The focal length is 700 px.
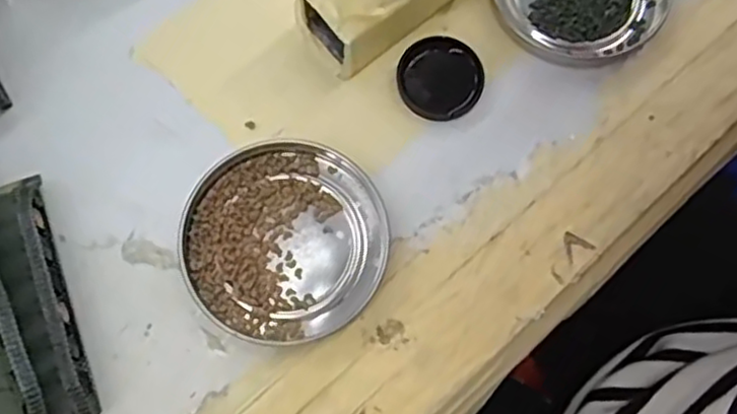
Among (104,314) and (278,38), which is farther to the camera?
(278,38)

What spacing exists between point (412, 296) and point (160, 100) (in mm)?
132

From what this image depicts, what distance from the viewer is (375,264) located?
279 millimetres

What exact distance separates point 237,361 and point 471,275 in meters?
0.097

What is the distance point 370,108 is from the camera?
29.5 centimetres

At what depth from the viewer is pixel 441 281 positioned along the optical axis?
27.8 cm

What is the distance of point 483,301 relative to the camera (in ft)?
0.907

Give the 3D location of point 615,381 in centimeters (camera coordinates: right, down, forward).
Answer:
(13.6, 9.6, 38.7)

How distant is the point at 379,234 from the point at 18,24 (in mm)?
178

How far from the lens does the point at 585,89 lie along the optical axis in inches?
11.83

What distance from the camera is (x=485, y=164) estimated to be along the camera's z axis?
0.292 m

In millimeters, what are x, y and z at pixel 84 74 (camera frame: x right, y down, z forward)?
(-119, -56, 296)

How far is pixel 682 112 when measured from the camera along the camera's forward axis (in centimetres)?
29.8

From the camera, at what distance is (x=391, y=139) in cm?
29.3

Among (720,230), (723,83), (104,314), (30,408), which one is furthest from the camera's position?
(720,230)

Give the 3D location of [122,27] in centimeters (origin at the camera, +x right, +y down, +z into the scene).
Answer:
(-10.5, -7.7, 30.1)

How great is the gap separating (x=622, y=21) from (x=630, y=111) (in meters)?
0.043

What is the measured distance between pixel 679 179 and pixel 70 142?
25.2 cm

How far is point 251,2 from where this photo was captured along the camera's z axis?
307 millimetres

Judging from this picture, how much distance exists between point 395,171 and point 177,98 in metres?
0.096

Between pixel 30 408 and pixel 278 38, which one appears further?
pixel 278 38

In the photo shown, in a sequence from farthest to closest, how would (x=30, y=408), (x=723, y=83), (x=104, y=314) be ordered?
(x=723, y=83)
(x=104, y=314)
(x=30, y=408)

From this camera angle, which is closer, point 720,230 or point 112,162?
point 112,162
